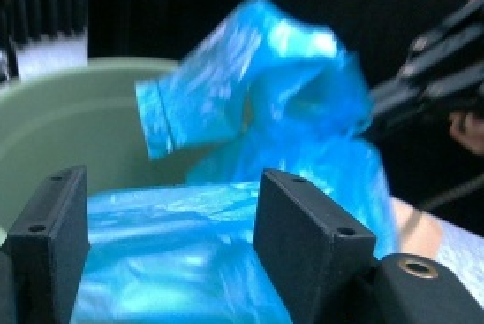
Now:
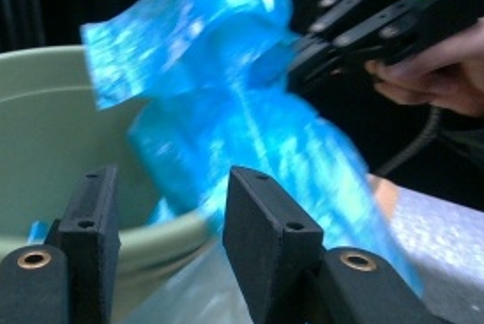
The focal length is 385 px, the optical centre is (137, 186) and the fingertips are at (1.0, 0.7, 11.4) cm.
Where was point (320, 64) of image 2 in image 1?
[406, 111]
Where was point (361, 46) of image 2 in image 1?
[454, 98]
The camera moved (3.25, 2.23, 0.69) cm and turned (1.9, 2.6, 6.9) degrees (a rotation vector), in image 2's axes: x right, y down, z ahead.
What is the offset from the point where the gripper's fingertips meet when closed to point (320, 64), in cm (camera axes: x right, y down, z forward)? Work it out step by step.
In image 1: (406, 111)
Lens distortion: small
With the camera's turn undone = (406, 111) rotated by (-1.9, -2.6, -6.9) degrees = (369, 97)
Disparity in x = 369 − 320 = 49 px
Pixels from centre = 369 − 137 = 232 px
Depth = (focal length × move right − pixels from centre × move ahead) ÷ disparity = (385 × 3.25 − 232 × 0.69) ÷ 49 = (1251.25 − 160.08) ÷ 49 = 1091.17 ÷ 49 = 22.3 cm
Right of the camera = (x − centre x) × depth ÷ focal length = (320 − 137) × 22.3 ÷ 385 = 10.6 cm
Down from the camera = (y − centre y) × depth ÷ focal length = (64 − 186) × 22.3 ÷ 385 = -7.1 cm
From the fingertips = (right, down, depth) − fingertips = (10.6, -7.1, 22.3) − (1.0, 0.7, 11.4) = (9.6, -7.8, 10.9) cm
If I closed now, would that point be between the fingertips? no
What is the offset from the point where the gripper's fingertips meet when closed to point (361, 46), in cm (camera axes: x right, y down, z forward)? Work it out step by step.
In image 1: (454, 98)
Lens distortion: small
With the camera's turn undone = (454, 98) rotated by (-1.9, -2.6, -6.9) degrees = (412, 79)
Disparity in x = 412 − 361 = 51 px
Pixels from centre = 412 − 137 = 275 px
Depth = (focal length × move right − pixels from centre × move ahead) ÷ disparity = (385 × 3.25 − 275 × 0.69) ÷ 51 = (1251.25 − 189.75) ÷ 51 = 1061.5 ÷ 51 = 20.8 cm
Right of the camera = (x − centre x) × depth ÷ focal length = (361 − 137) × 20.8 ÷ 385 = 12.1 cm
Down from the camera = (y − centre y) × depth ÷ focal length = (46 − 186) × 20.8 ÷ 385 = -7.6 cm
From the fingertips = (right, down, depth) − fingertips = (12.1, -7.6, 20.8) − (1.0, 0.7, 11.4) = (11.1, -8.3, 9.4) cm
If I closed now, would that point be between the fingertips? no
